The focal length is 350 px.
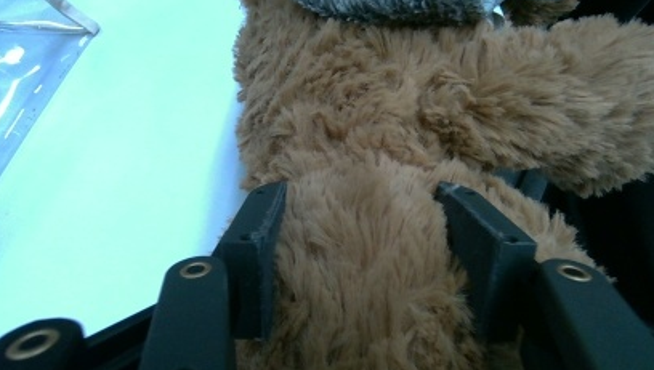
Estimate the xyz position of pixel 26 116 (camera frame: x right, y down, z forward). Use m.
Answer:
(-0.211, -0.048, 0.244)

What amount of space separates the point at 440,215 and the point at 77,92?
0.277m

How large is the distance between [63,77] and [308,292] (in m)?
0.283

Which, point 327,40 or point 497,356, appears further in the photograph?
point 327,40

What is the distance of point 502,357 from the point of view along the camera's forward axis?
0.074 m

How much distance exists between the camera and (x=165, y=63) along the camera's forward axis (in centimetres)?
26.6

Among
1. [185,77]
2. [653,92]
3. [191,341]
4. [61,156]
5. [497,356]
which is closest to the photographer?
[191,341]

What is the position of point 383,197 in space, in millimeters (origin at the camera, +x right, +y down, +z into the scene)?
(15, 3, 93)

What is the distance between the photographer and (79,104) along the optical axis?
248 mm

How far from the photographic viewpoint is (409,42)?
0.122 m

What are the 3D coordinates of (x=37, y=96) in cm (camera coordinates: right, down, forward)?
(-21.0, -6.4, 25.2)

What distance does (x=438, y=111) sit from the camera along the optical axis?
108 millimetres

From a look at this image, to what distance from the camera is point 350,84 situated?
12.0cm

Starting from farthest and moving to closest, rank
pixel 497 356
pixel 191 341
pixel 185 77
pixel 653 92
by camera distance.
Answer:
pixel 185 77 → pixel 653 92 → pixel 497 356 → pixel 191 341

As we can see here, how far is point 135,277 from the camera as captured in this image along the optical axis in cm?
18.9

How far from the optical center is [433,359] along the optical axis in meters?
0.072

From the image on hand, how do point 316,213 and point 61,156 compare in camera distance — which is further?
point 61,156

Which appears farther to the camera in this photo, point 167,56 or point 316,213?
point 167,56

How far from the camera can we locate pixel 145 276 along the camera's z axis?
0.189 m

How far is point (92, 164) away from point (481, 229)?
239 millimetres

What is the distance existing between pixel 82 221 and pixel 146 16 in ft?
0.610

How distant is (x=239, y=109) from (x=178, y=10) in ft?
0.417

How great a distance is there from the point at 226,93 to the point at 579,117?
0.216 meters
